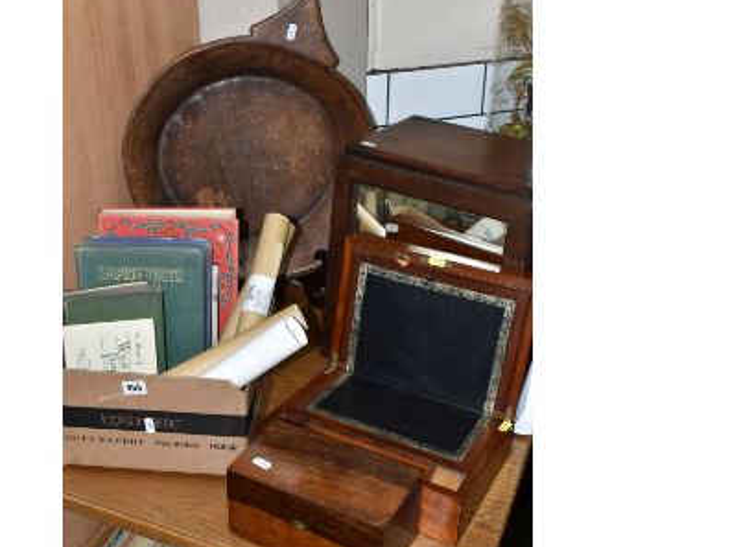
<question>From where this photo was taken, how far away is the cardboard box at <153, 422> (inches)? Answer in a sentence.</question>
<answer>The depth of the cardboard box at <153, 422> is 76 inches.</answer>
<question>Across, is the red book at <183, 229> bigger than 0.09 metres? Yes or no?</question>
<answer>yes</answer>
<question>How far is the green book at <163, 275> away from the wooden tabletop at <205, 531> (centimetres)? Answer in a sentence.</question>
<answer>From the green book at <163, 275> to the wooden tabletop at <205, 531> it is 42 centimetres.</answer>
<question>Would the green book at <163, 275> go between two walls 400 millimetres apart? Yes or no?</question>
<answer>yes</answer>
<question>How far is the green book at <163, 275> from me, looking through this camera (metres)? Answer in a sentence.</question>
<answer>The distance between the lens and the green book at <163, 275> is 2.03 metres.</answer>
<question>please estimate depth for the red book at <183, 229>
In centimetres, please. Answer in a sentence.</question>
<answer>From where the picture was taken, the red book at <183, 229> is about 207 centimetres away.</answer>
